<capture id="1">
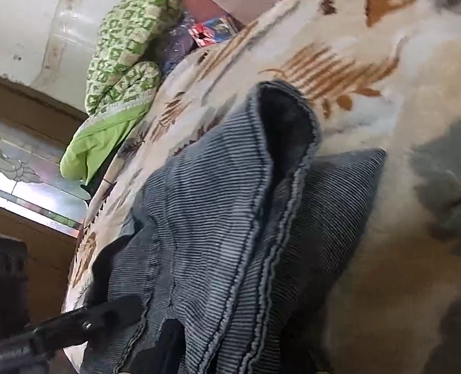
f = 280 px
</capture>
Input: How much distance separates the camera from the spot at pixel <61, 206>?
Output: 107.4 centimeters
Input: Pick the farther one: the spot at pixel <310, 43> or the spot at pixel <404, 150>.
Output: The spot at pixel <310, 43>
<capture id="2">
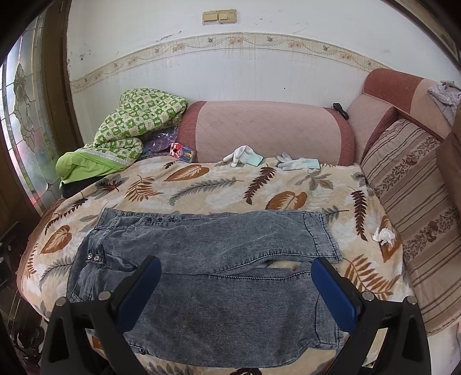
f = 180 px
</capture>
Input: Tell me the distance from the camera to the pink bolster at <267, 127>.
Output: 70.3 centimeters
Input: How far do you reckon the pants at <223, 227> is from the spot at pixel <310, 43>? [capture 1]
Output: 23.2 centimeters
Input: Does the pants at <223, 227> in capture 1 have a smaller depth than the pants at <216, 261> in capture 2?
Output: Yes
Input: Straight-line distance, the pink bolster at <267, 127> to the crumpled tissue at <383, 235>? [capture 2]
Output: 57.4 centimeters
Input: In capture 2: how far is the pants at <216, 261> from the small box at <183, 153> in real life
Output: 53.5 centimeters
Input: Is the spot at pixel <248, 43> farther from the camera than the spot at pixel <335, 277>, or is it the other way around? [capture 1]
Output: The spot at pixel <248, 43>
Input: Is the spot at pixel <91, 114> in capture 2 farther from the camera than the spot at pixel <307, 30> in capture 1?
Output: Yes
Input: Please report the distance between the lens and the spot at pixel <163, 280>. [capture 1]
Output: 14.1 centimeters
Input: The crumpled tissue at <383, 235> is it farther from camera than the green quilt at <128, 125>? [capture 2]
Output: No
